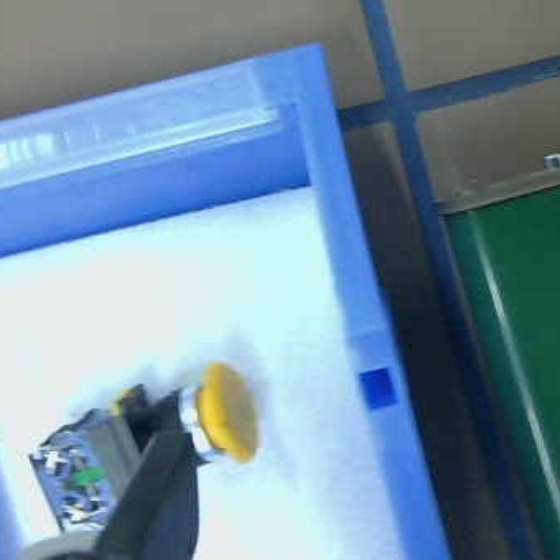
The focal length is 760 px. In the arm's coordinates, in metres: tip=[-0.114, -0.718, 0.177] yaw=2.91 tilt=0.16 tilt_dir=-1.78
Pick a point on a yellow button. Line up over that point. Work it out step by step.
Yellow button: pixel (224, 401)
Spot straight below the gripper: (413, 400)
Gap right in the image ≈ -0.066 m
Gap up in the image ≈ -0.020 m
Image right, in the arm's axes = (cos(yaw), sin(yaw)) = (cos(2.91), sin(2.91)) = (-0.973, 0.230)
Image up, in the arm's axes = (-sin(yaw), cos(yaw)) = (-0.230, -0.973)
Move = gap right * image right + gap up * image up = -0.066 * (-0.973, 0.230) + (-0.020) * (-0.230, -0.973) = (0.069, 0.004) m
New position = tip + move = (-0.114, -0.718) + (0.069, 0.004) = (-0.045, -0.714) m
Distance to move = sqrt(0.069^2 + 0.004^2) = 0.069 m
Lined up before the move (within 0.02 m)? 0.069 >= 0.02, so no
